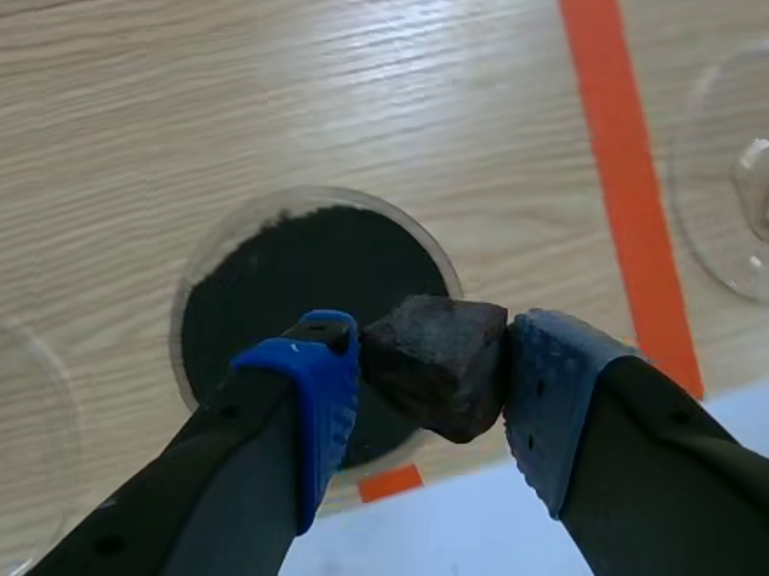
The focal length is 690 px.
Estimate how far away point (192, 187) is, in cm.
21.1
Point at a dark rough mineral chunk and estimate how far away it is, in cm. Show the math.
Location: (432, 357)
Edges: (362, 363), (504, 373)
Apparent span = sqrt((504 - 362)^2 + (373 - 363)^2) = 142 px
Physical span ≈ 3.0 cm
Distance = focal length * physical span / apparent span = 690 * 3.0 / 142 = 14.6 cm
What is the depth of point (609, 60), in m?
0.226
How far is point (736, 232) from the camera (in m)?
0.234
